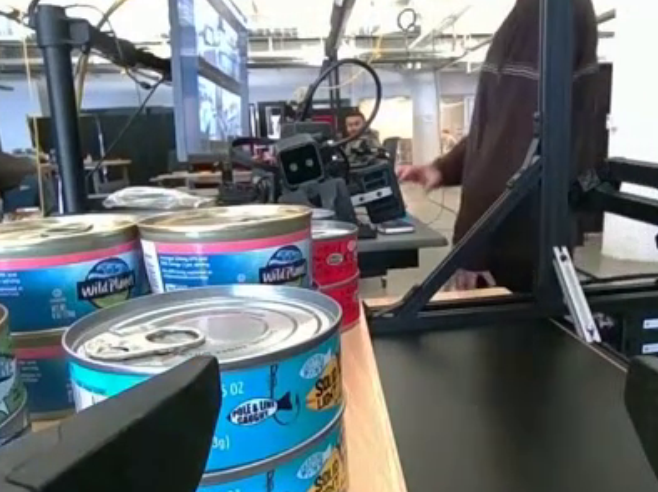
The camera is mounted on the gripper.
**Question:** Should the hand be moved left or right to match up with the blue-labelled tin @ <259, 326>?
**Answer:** Left

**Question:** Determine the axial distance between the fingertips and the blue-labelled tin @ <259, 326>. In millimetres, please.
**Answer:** 65 mm

